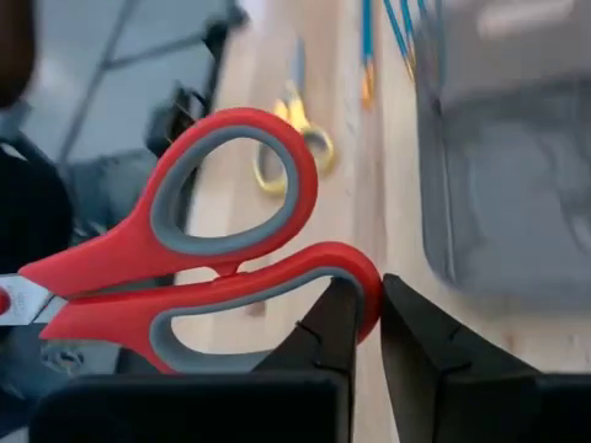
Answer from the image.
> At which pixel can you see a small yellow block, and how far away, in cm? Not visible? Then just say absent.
absent
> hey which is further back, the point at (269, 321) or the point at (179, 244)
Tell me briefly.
The point at (269, 321) is the farther one.
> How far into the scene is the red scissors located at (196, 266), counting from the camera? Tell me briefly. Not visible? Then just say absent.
About 11.4 cm.
